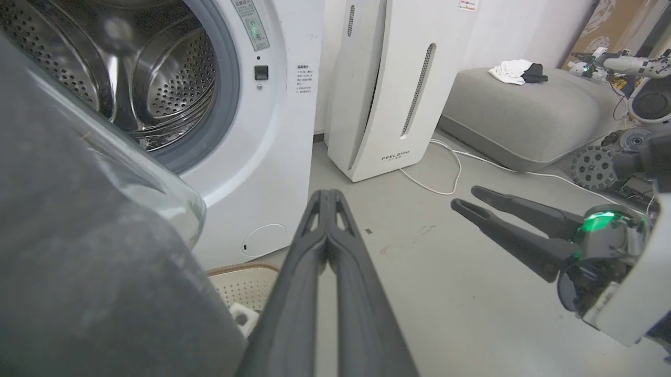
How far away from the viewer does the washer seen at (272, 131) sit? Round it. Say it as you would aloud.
forty-seven centimetres
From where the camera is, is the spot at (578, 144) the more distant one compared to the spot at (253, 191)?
yes
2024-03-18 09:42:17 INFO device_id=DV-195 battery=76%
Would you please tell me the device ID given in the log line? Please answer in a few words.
DV-195
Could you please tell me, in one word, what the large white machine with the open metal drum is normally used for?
Laundry
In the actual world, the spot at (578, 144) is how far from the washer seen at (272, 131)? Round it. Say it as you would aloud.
one hundred thirty-two centimetres
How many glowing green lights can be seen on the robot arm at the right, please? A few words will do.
One green light
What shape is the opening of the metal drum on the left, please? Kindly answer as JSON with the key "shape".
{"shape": "round"}
